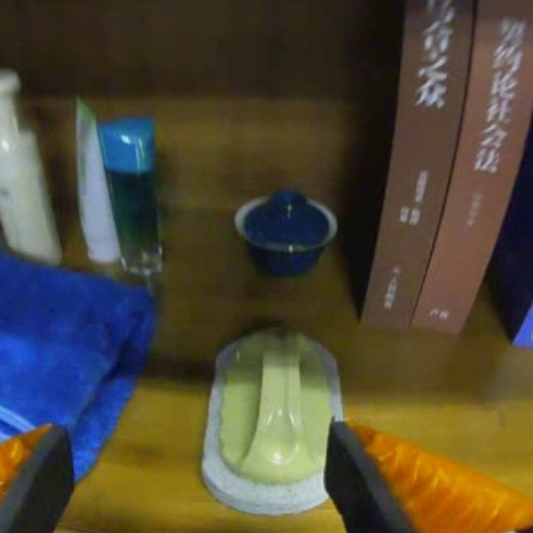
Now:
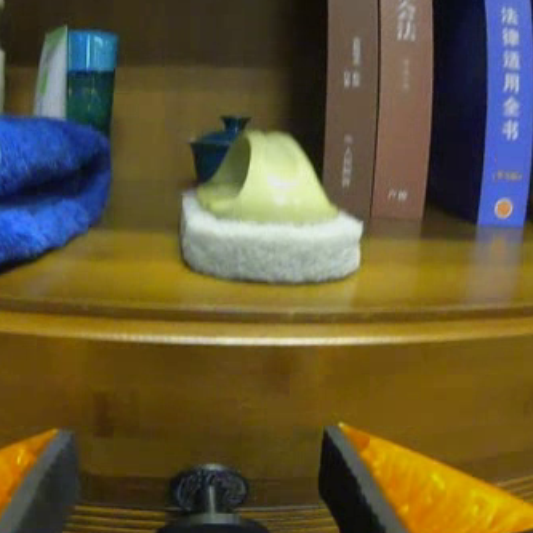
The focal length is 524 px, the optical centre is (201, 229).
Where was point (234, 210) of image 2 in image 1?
[240, 467]
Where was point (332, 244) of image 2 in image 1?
[311, 498]
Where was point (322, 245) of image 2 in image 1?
[303, 500]
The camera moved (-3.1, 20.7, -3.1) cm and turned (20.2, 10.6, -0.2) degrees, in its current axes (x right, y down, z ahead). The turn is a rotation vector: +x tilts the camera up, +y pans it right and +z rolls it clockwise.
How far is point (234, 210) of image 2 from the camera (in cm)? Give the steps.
Match in image 1: (240, 467)
Lens distortion: too large to triangulate
Estimated depth ≈ 19.8 cm
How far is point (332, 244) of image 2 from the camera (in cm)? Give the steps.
Match in image 1: (311, 498)
Lens distortion: too large to triangulate
Estimated depth ≈ 18.8 cm
